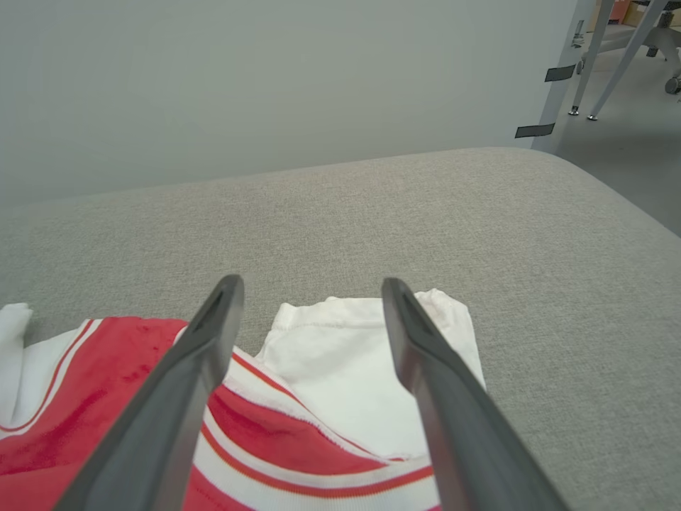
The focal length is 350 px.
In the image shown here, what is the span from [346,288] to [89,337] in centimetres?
17.1

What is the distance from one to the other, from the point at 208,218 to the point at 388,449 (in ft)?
0.817

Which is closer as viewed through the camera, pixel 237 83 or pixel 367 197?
pixel 367 197

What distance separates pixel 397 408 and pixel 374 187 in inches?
9.16

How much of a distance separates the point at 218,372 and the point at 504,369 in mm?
180

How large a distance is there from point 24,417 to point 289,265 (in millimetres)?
187

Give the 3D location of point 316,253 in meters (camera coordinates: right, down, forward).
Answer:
(-0.020, -0.001, 0.277)

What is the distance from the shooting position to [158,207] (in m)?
0.345

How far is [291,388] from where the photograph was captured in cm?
18.3

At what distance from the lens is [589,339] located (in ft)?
0.731

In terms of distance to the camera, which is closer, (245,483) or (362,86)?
(245,483)

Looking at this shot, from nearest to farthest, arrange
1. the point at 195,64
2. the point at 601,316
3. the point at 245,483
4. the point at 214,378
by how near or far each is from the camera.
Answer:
the point at 214,378 < the point at 245,483 < the point at 601,316 < the point at 195,64

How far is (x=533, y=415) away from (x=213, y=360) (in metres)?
0.179

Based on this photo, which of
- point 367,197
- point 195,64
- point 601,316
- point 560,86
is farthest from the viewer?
point 560,86

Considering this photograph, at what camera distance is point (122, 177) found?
0.595 meters

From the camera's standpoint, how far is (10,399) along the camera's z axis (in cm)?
17.8

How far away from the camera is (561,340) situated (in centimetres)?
22.2

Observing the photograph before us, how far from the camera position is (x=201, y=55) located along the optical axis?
0.488 m

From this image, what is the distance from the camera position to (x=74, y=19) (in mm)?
432

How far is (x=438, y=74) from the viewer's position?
0.554 metres

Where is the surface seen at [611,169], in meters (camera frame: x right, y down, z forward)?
(0.919, -0.294, 1.263)

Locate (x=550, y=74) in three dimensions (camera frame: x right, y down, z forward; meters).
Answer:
(0.331, -0.287, 0.578)

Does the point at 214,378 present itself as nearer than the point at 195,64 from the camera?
Yes
